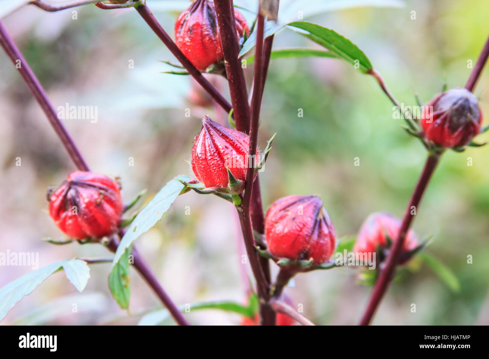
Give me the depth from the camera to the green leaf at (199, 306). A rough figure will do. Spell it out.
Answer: Thirty-three centimetres
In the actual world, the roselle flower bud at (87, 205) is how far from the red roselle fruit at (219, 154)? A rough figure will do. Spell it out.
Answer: Eight centimetres
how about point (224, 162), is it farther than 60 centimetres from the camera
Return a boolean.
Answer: False
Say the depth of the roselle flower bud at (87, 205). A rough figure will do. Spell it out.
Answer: Twenty-nine centimetres
